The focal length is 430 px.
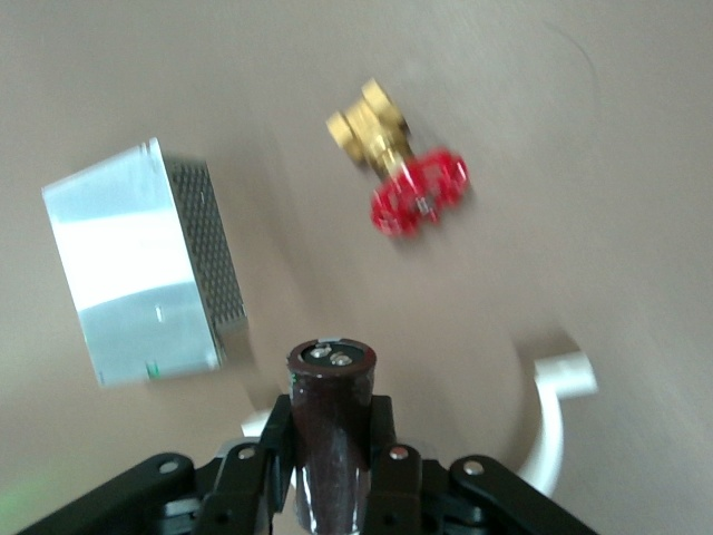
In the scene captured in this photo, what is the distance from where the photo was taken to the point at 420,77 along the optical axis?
0.228 meters

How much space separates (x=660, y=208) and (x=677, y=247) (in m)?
0.020

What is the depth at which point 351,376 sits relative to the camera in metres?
0.135

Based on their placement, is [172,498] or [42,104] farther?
[42,104]

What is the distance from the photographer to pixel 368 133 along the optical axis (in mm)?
216

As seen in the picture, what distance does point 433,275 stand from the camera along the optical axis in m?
0.239

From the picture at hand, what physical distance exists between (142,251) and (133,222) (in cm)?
1.8

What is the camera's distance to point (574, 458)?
0.229m

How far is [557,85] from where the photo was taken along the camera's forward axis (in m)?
0.209

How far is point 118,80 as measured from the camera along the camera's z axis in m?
0.285

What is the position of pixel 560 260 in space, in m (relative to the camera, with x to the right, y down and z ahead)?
(0.102, -0.006, 0.219)

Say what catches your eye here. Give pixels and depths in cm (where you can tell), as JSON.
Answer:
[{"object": "silver mesh box", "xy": [145, 262]}, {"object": "capacitor", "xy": [332, 414], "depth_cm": 13.5}, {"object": "red handle", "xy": [401, 178], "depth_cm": 19.1}]

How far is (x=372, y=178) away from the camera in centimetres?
24.3

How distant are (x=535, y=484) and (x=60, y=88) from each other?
388mm

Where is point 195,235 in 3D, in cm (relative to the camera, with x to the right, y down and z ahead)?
(-9.6, -2.1, 25.2)

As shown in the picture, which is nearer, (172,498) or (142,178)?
(172,498)

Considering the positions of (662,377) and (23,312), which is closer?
(662,377)

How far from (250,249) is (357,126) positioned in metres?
0.105
